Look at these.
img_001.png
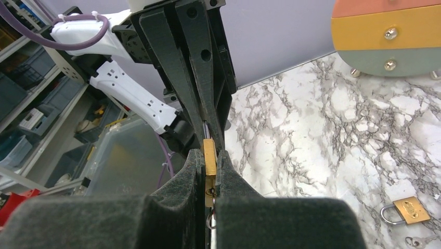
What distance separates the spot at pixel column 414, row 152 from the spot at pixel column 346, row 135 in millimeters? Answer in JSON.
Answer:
{"answer_mm": 114}
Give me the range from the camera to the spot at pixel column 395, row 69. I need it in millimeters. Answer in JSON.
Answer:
{"answer_mm": 480}
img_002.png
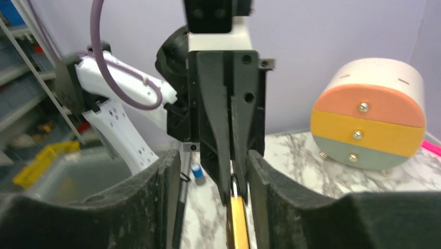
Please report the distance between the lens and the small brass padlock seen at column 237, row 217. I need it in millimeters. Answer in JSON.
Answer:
{"answer_mm": 125}
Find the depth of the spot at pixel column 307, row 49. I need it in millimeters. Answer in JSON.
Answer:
{"answer_mm": 676}
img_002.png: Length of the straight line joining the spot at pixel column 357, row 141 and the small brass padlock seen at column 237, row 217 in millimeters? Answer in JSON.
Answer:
{"answer_mm": 526}
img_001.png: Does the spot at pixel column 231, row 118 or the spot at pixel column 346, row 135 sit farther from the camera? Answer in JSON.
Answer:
{"answer": "spot at pixel column 231, row 118"}
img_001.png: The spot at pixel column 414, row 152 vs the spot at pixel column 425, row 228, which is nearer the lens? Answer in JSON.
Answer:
{"answer": "spot at pixel column 425, row 228"}
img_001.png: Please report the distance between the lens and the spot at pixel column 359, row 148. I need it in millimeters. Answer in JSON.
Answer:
{"answer_mm": 449}
